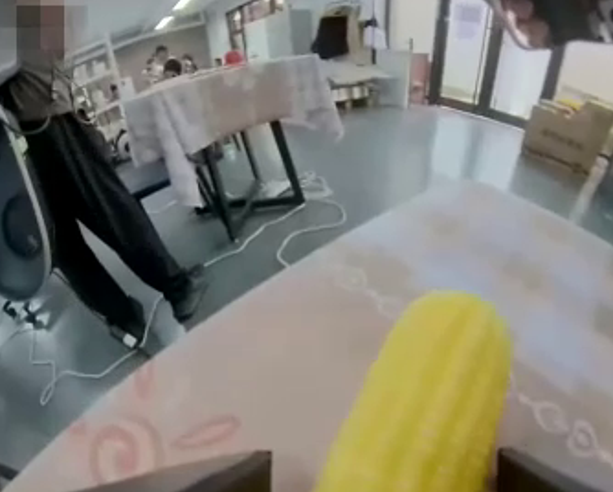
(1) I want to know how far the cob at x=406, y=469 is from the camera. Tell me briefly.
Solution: About 6.4 cm.
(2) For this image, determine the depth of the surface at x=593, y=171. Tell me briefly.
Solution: Close to 183.6 cm.
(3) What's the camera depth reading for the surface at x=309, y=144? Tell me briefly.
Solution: I'd estimate 261.2 cm.
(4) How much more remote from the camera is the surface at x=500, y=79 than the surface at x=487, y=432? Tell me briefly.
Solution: Roughly 274.1 cm farther from the camera.
